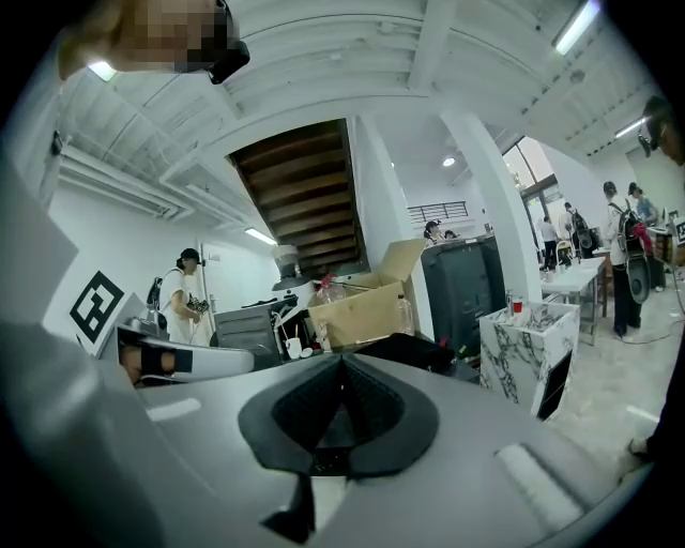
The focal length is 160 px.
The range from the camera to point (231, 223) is 2.56m.
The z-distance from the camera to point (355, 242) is 2.64m.
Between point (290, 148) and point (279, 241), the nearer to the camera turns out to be point (290, 148).
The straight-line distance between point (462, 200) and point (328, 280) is 7.33m.
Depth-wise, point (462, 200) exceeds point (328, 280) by 4.20m.
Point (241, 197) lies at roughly 2.00m from the camera.
